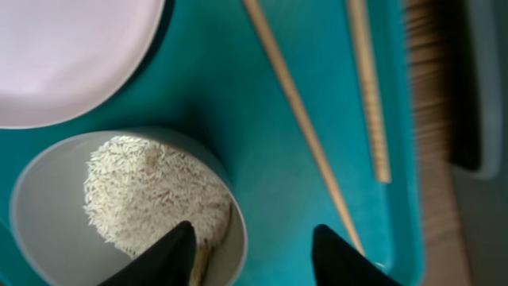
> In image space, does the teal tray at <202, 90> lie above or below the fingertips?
above
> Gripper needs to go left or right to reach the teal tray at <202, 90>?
left
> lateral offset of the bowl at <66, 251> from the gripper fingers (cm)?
left: 11.1 cm
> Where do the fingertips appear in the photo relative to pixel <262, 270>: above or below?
above
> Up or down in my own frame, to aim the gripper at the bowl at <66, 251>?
down
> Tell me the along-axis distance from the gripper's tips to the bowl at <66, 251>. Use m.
0.037 m
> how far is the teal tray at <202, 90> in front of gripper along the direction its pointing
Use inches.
3.3 in
